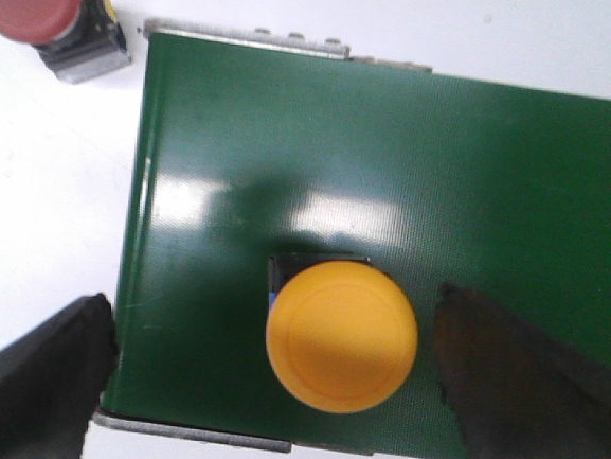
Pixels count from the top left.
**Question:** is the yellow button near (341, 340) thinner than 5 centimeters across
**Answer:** Yes

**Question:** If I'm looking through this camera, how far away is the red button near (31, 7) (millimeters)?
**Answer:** Approx. 196 millimeters

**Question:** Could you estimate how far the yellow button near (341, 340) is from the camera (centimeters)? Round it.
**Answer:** Approx. 13 centimeters

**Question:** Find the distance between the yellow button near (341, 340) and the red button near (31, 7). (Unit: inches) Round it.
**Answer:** Approx. 7 inches

